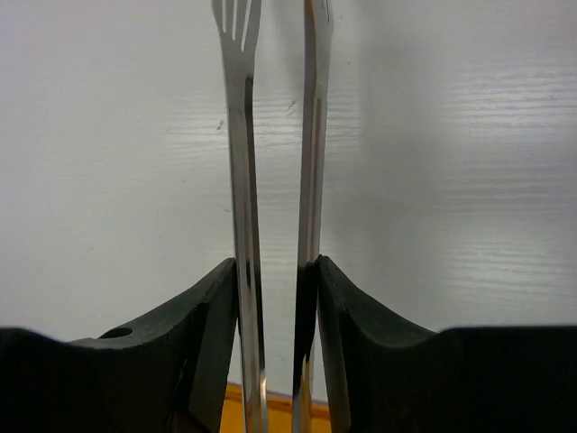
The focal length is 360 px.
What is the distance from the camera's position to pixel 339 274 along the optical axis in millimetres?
121

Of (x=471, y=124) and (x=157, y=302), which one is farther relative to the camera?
(x=157, y=302)

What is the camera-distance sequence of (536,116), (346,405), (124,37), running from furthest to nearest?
(124,37)
(536,116)
(346,405)

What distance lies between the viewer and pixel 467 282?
7.26 inches

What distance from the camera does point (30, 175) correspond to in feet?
0.887

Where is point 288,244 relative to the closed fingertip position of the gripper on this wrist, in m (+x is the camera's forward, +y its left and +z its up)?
(0.064, -0.004, 0.004)

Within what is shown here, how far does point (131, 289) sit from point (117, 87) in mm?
144

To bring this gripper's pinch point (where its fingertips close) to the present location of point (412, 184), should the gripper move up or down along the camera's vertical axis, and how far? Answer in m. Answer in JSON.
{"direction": "up", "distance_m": 0.037}

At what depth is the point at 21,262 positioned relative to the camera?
0.304 m

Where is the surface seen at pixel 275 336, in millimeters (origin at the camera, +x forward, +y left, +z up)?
(235, 10, -77)

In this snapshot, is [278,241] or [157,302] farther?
[157,302]

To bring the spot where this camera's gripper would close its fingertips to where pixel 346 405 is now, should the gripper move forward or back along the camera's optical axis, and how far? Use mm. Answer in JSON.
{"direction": "back", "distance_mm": 77}

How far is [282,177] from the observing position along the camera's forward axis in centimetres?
20.2

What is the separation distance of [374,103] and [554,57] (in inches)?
2.94

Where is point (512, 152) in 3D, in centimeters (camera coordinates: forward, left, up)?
(16.1, -10.2, 3.1)

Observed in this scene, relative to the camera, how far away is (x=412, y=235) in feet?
0.614

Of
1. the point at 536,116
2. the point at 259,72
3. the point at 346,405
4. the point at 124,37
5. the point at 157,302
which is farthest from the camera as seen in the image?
the point at 157,302

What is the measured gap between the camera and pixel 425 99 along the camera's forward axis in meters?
0.167

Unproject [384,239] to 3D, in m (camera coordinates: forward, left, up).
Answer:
(0.193, -0.051, -0.011)

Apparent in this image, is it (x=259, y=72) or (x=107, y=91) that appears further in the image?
(x=107, y=91)

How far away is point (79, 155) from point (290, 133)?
0.517 ft

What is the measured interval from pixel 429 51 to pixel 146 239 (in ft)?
0.680

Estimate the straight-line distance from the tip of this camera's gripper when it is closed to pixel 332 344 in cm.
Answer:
5.9

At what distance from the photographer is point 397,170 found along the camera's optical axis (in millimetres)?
180

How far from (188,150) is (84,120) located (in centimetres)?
8.3

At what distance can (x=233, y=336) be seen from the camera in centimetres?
12.9

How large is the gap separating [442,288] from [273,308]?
0.102 metres
